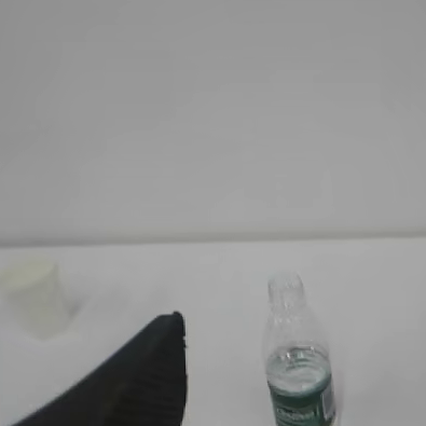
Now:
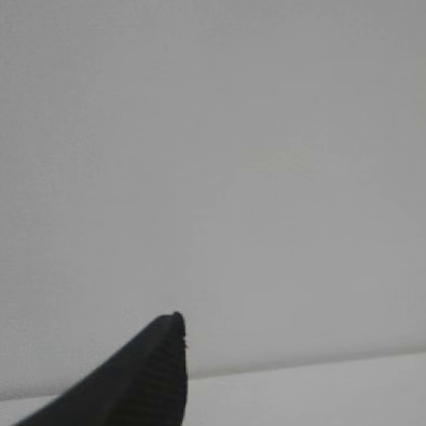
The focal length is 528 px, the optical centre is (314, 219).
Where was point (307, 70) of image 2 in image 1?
out of view
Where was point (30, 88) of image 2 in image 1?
out of view
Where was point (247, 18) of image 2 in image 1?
out of view
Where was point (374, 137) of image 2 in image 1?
[345, 26]
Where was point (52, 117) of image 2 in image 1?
out of view
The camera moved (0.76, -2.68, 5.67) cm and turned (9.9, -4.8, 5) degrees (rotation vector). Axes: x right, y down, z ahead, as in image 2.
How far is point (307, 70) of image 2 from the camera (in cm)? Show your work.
Same point in image 1: out of view, so can't triangulate
Depth by eye ≈ 47.1 cm
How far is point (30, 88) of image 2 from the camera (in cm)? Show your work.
Same point in image 1: out of view, so can't triangulate
Depth by eye ≈ 46.7 cm
